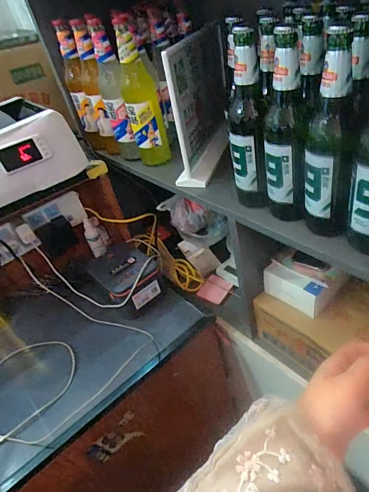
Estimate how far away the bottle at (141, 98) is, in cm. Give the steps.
Opposite edges: (115, 11), (159, 165)
True size: about 31.8 cm
Size in pixels = sqrt((159 - 115)^2 + (165 - 11)^2) = 160 px
Focal length: about 340 px
Depth = focal length * true size / size in pixels = 340 * 31.8 / 160 = 67.6 cm
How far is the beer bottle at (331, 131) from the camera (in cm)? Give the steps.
Opposite edges: (336, 25), (323, 235)
True size: about 27.8 cm
Size in pixels = sqrt((336 - 323)^2 + (235 - 25)^2) = 210 px
Depth = focal length * true size / size in pixels = 340 * 27.8 / 210 = 45.0 cm
